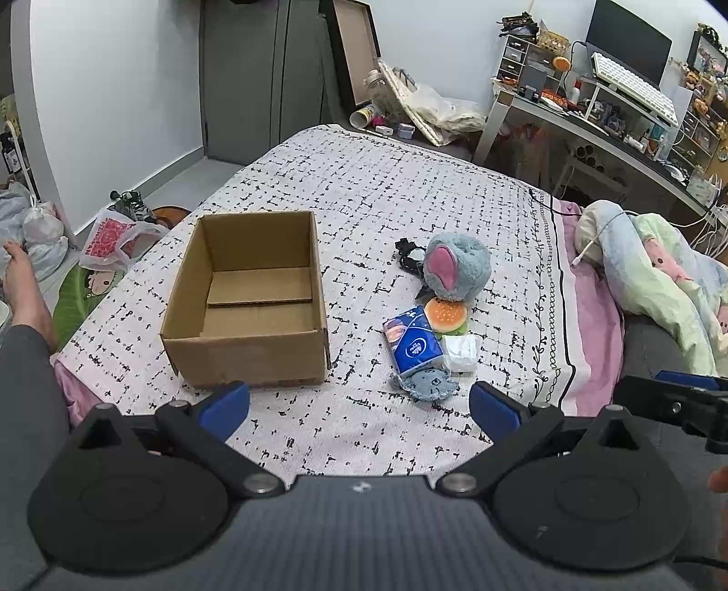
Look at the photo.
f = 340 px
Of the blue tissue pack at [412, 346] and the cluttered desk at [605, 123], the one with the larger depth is the cluttered desk.
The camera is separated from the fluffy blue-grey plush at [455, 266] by 37.6 centimeters.
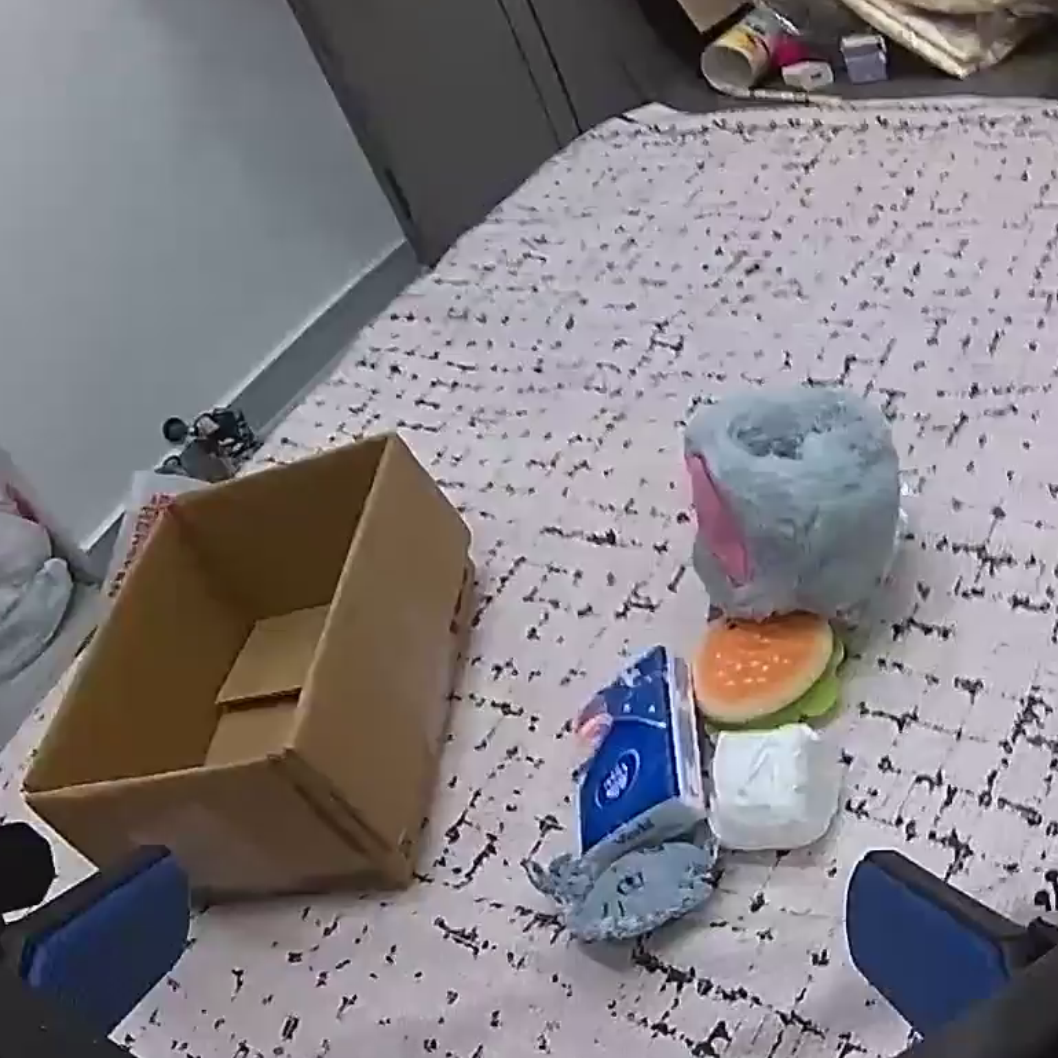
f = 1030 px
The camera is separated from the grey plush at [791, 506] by 34.4 centimeters.
